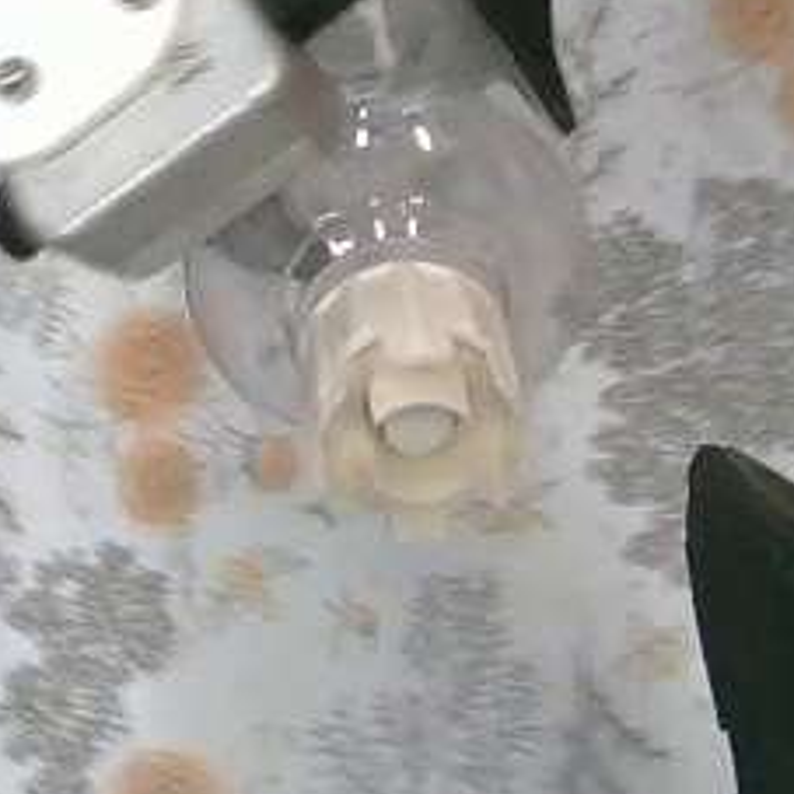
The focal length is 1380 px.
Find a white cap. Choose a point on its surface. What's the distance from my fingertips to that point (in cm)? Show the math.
Where the fingertips would meet: pixel (306, 483), depth ≈ 14.9 cm
White cap: pixel (407, 344), depth ≈ 18.4 cm
Ahead = object depth − fingertip depth = 18.4 − 14.9 = 3.5 cm
Right of the fingertips ≈ 1.3 cm
Down from the fingertips ≈ -1.4 cm
Distance = √(ahead² + right² + down²) = √(3.5² + 1.3² + (-1.4)²) = 4.0 cm
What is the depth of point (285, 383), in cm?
21.7
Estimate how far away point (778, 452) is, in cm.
41.6
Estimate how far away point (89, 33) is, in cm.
17.3
